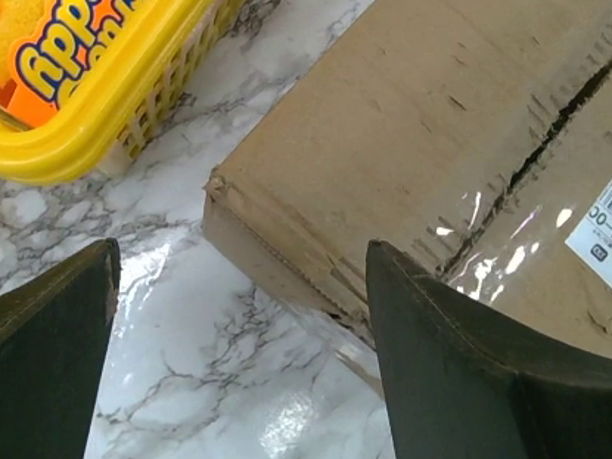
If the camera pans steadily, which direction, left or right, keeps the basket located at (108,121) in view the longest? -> left
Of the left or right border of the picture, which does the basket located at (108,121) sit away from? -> right
